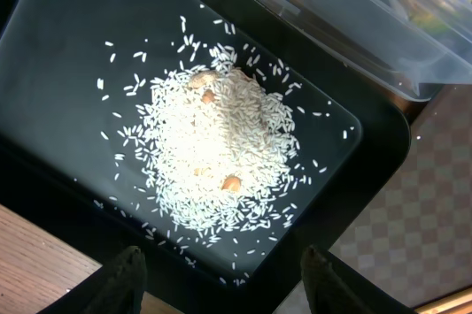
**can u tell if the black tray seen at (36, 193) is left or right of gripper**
left

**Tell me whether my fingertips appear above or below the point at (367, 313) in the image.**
above

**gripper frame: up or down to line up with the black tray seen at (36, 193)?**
down

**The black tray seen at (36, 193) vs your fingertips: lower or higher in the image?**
higher

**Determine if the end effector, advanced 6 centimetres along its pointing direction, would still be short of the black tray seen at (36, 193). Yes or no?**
yes

